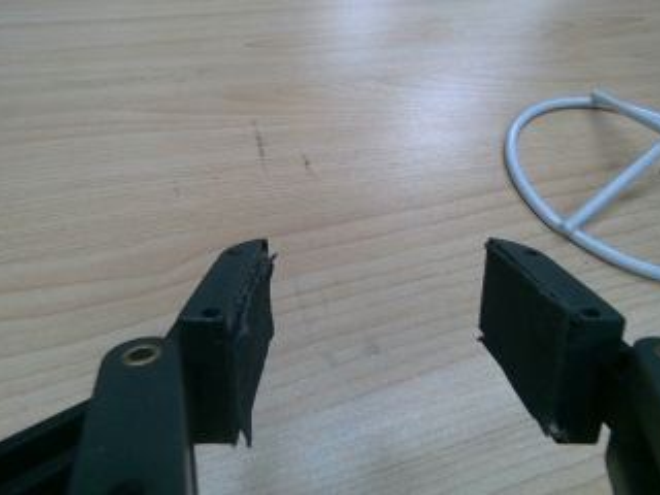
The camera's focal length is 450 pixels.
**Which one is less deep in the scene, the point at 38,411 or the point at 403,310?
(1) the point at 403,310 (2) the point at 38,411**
(2)

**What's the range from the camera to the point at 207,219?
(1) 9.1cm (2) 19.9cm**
(2)

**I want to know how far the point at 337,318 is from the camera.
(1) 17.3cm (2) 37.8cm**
(1)

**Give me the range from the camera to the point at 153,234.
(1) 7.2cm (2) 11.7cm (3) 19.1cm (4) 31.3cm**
(3)

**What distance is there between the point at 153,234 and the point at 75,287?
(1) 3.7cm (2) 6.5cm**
(1)

